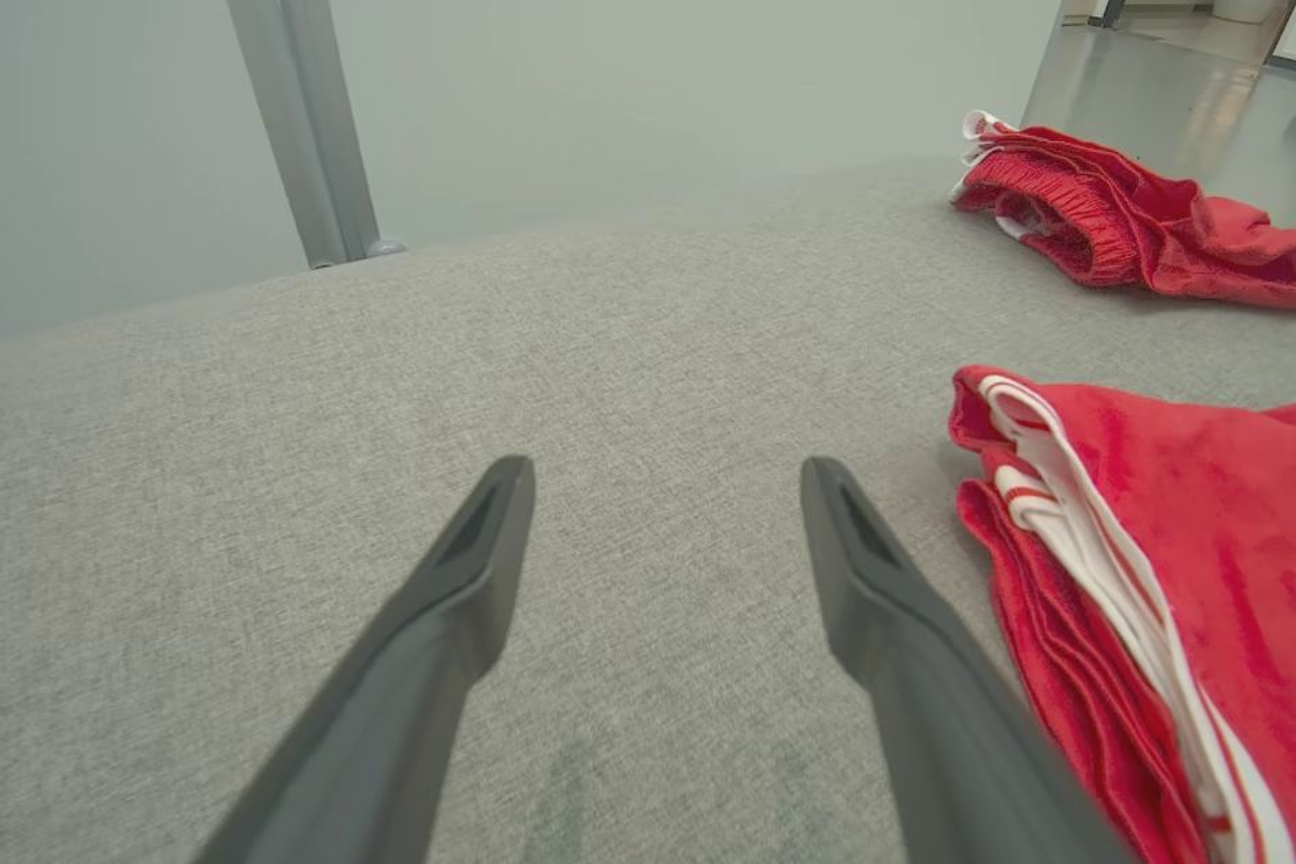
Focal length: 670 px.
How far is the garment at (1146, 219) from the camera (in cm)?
30.8
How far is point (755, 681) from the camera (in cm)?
16.2
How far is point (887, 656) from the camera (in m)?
0.076
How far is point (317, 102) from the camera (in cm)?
55.7
